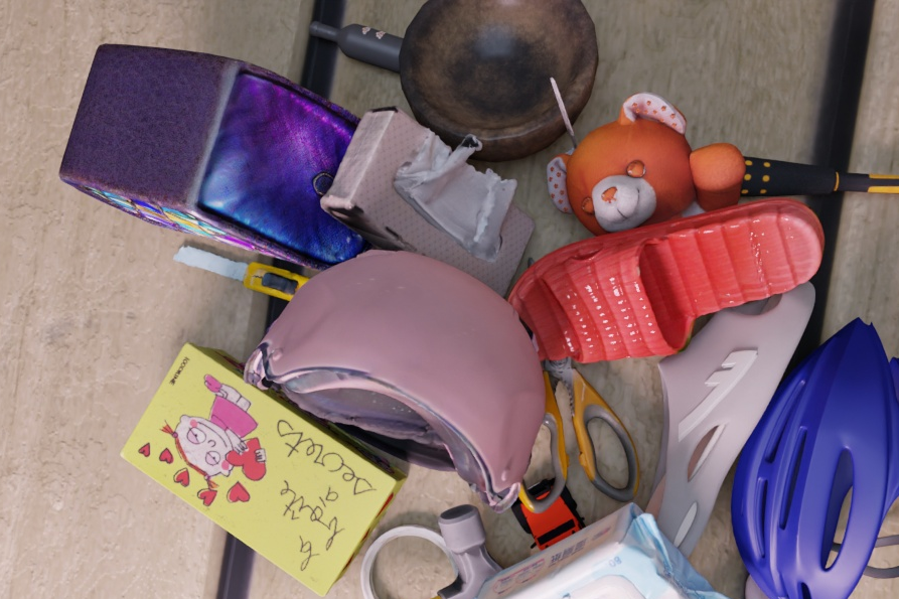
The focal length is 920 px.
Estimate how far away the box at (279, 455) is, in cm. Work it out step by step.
Edge pixels: (157, 388), (368, 536)
Actual span ~ 22.6 cm
Apparent span = sqrt((368 - 157)**2 + (536 - 388)**2) = 258 px
Distance from the camera = focal length * actual span / apparent span = 920 * 22.6 / 258 = 80.6 cm
